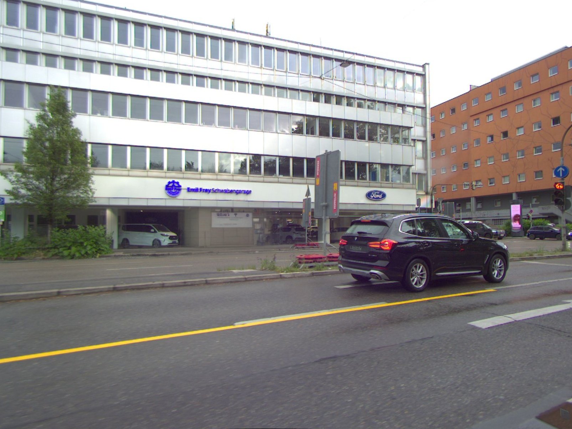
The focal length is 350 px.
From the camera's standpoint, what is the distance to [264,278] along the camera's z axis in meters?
8.77

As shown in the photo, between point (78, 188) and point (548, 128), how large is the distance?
67.9 m

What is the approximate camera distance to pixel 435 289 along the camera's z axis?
7.50 meters

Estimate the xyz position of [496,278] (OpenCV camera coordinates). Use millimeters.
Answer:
(5298, 1549, 9097)

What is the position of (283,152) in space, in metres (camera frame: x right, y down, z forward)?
(-0.21, -4.89, 28.79)

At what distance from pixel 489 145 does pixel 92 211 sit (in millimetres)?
68533

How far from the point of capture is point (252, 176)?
90.8 feet

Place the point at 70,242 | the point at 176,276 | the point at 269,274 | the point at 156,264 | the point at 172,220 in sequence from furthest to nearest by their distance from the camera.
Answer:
the point at 172,220
the point at 70,242
the point at 156,264
the point at 269,274
the point at 176,276

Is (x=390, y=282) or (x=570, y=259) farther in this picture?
(x=570, y=259)

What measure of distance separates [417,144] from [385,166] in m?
9.35

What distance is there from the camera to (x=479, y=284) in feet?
27.1

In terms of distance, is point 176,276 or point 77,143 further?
point 77,143

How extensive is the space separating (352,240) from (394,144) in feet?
90.6

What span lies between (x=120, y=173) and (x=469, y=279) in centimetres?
2234

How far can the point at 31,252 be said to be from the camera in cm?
1904

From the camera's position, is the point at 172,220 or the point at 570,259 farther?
the point at 172,220

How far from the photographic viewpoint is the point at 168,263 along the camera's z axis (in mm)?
12892

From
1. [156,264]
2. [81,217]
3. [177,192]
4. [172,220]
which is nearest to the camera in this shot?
[156,264]

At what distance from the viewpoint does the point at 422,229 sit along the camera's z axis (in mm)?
8390

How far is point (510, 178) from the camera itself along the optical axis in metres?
64.8

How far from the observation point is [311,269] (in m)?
9.88

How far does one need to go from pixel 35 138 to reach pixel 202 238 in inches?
475

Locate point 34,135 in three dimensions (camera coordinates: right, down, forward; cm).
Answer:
(-1419, -428, 1933)
